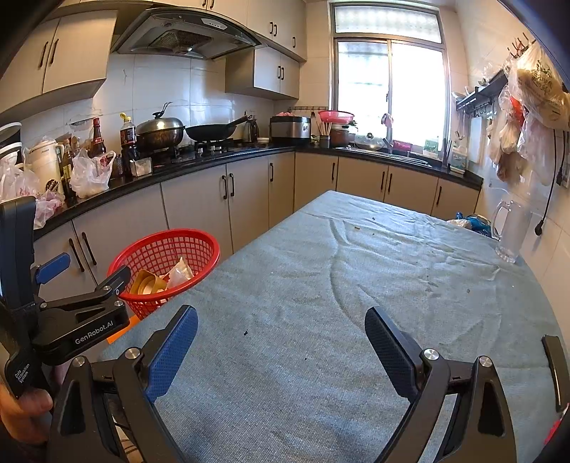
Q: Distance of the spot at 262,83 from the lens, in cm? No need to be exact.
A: 134 cm.
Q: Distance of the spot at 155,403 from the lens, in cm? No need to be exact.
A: 13 cm.
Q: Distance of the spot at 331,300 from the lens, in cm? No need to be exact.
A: 26 cm.
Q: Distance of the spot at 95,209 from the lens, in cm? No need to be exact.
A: 53 cm.
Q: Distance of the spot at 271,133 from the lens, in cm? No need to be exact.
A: 160 cm.
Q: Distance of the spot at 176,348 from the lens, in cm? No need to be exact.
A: 8 cm.
